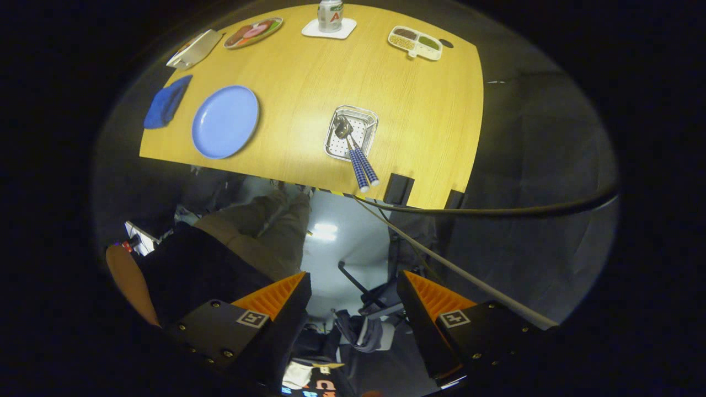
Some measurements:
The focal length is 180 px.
As seen in the photo, which lies farther from the camera: pixel column 457, row 228 or the bare blue plate seen at column 225, row 121? Pixel column 457, row 228.
What is the distance between the camera and pixel column 418, row 192? A rough figure will do. Write numbers in words. Four hundred twenty-six millimetres.
Tell me the distance from the viewpoint to pixel column 504, row 155. A rough figure will do. Write numbers in words. Four hundred eighty-five millimetres.
camera to pixel column 295, row 114 distance pls
A rough figure will do. Write numbers in words. Three hundred twenty-eight millimetres.
Find the depth of pixel column 398, row 101. A rough figure will do. Write numbers in words. Three hundred forty millimetres.
What distance is pixel column 409, row 170 from the camera at? A rough figure will do. Write numbers in words. Four hundred three millimetres.
